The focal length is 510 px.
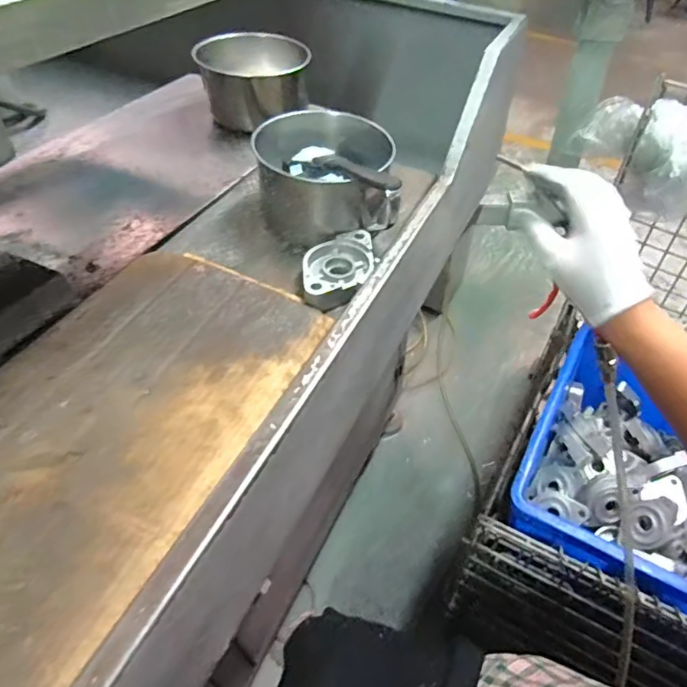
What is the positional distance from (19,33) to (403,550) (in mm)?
1107

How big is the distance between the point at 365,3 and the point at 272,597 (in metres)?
0.92

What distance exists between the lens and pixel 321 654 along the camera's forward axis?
58.3 centimetres

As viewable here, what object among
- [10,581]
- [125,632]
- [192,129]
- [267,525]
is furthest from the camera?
[192,129]

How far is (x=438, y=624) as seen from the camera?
1.10 m

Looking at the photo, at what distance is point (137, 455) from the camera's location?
0.36 metres

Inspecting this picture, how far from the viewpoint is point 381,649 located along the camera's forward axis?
0.56 meters

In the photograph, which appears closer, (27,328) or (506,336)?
(27,328)

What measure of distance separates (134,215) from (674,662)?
880mm

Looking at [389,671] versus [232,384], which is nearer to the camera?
[232,384]

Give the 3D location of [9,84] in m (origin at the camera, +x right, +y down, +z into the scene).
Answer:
(-0.586, -0.469, 0.979)

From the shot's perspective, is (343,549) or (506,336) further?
(506,336)

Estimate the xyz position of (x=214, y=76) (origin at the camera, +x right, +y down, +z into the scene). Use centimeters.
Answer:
(-15.6, -33.7, 64.6)

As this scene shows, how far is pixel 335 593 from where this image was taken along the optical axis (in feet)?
3.62

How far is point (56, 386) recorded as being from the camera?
0.38 m

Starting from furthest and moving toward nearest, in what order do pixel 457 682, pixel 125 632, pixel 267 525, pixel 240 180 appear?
1. pixel 240 180
2. pixel 457 682
3. pixel 267 525
4. pixel 125 632

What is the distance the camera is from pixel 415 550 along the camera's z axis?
3.756ft

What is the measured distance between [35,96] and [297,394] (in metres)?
0.96

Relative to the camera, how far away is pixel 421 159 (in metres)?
0.85

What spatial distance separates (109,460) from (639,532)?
0.70 meters

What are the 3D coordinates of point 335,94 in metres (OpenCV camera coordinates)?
(-0.009, -0.436, 0.868)

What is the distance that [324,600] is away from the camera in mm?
1094

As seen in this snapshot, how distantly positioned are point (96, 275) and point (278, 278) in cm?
16.6
